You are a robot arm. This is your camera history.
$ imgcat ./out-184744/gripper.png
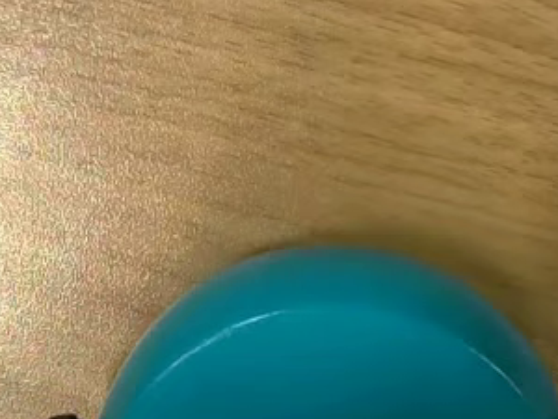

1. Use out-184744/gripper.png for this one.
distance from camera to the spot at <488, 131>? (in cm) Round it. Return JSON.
{"value_cm": 10}
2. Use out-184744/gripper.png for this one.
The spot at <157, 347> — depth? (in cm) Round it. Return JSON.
{"value_cm": 9}
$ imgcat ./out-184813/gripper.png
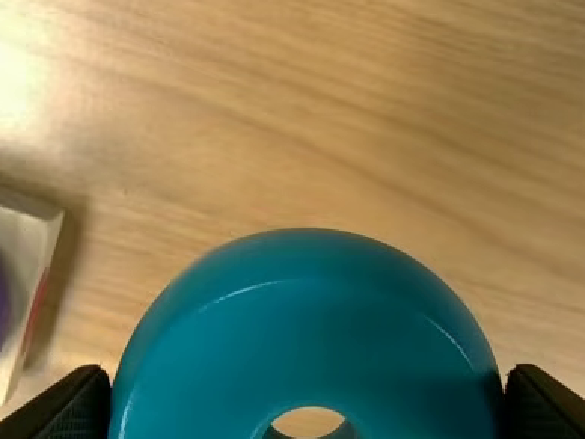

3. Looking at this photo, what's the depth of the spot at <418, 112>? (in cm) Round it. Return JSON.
{"value_cm": 21}
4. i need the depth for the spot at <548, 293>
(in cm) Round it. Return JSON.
{"value_cm": 24}
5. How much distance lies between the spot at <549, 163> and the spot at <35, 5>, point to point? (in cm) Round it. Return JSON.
{"value_cm": 20}
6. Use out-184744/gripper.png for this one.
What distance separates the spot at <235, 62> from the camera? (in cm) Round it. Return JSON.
{"value_cm": 10}
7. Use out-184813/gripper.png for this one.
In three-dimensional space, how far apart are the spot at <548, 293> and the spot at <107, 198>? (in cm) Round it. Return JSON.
{"value_cm": 18}
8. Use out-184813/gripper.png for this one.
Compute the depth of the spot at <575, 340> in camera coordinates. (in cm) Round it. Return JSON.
{"value_cm": 25}
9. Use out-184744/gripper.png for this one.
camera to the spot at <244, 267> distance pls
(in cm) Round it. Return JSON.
{"value_cm": 9}
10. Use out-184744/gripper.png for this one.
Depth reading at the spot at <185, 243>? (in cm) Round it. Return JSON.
{"value_cm": 10}
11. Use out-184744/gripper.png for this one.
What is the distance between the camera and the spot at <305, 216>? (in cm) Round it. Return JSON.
{"value_cm": 10}
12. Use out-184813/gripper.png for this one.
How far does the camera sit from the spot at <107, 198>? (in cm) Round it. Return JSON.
{"value_cm": 22}
